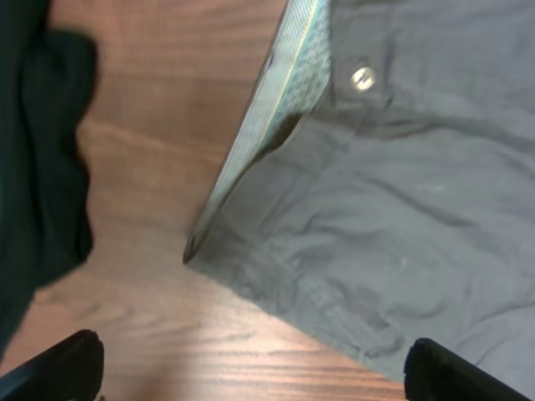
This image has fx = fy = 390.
| the black garment at x=38, y=60 relative offset (hand frame) (cm) | left: 14.8; up: 5.2; forward: 21.0 |
| the grey cloth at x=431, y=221 camera range (cm) | 32.4 |
| TCP lateral offset to the grey cloth (cm) | right: 14.6 |
